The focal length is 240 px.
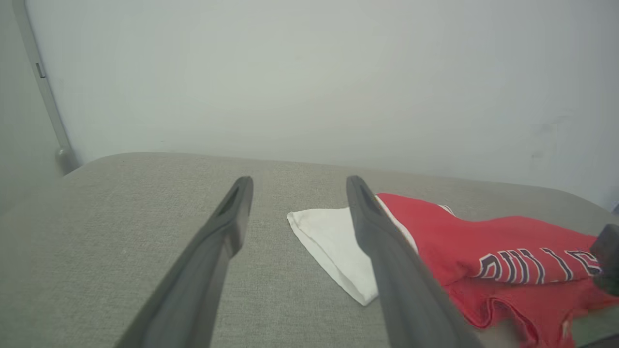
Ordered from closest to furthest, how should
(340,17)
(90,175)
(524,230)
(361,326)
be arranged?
(361,326) → (524,230) → (90,175) → (340,17)

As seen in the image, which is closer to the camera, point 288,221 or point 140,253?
point 140,253

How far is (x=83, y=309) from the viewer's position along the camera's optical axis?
0.187m

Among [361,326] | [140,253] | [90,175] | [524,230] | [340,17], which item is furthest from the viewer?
[340,17]

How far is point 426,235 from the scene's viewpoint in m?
0.267

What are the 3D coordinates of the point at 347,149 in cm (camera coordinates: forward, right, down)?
(68.2, 11.3, -5.0)

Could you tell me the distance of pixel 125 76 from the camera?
0.570 metres

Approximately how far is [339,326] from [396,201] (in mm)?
183

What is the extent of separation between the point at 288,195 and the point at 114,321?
0.233 meters

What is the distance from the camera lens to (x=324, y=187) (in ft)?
1.287

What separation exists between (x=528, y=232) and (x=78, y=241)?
0.532 m

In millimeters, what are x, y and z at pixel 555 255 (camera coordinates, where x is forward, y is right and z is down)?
(249, 276, 100)

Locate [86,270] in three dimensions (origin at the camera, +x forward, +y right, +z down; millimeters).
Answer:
(217, -215, 101)

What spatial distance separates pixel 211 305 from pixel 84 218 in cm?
32.4

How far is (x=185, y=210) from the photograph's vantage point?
303 mm

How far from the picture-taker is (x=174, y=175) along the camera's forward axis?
379 millimetres

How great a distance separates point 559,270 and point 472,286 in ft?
0.330

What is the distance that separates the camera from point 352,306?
0.217 metres

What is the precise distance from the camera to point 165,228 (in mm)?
273

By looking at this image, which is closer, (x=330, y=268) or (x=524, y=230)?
(x=330, y=268)

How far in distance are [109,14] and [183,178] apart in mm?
462

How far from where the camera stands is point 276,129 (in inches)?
25.49

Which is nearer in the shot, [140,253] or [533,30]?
[140,253]
